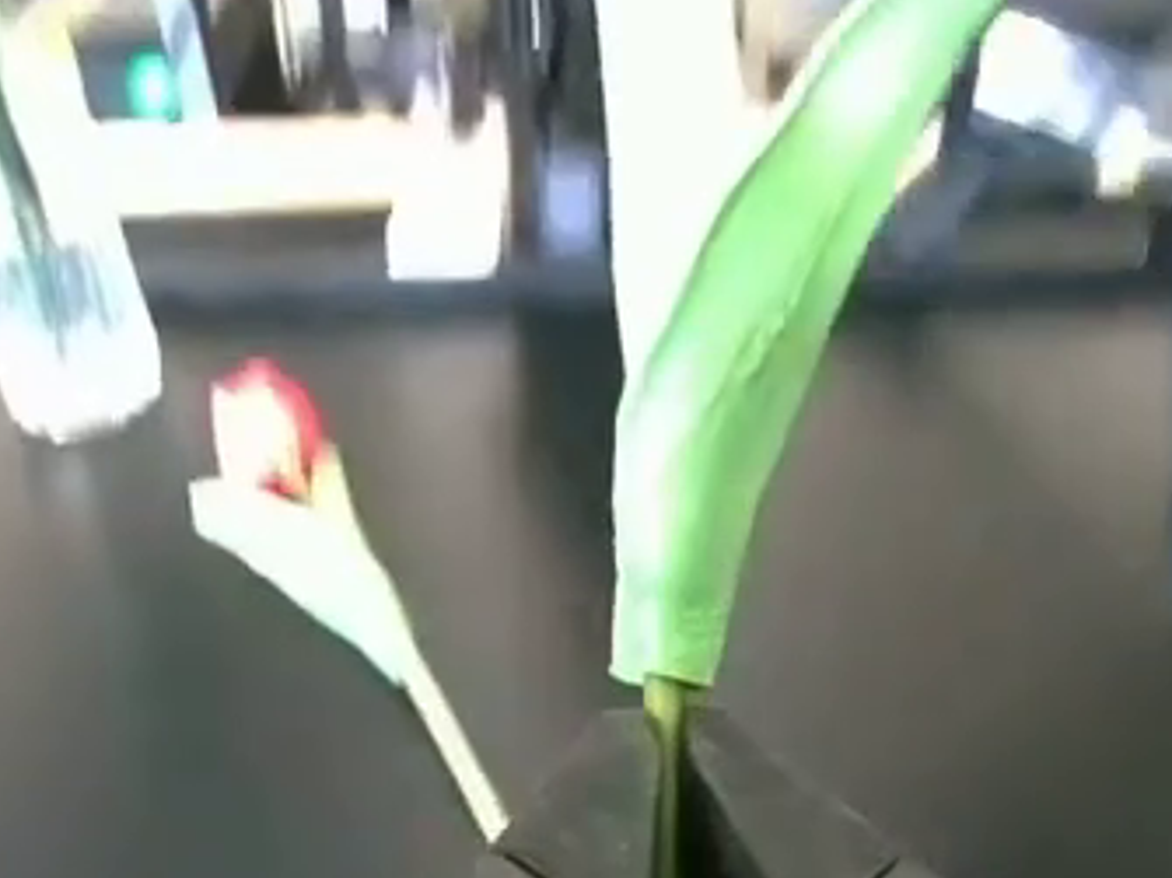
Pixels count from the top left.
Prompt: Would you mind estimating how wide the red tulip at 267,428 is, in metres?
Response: 0.047 metres

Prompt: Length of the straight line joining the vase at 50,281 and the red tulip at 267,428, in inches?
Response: 3.8 inches

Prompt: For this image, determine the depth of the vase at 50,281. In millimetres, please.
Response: 414 millimetres

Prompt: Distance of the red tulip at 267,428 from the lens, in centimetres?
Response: 41.5 centimetres

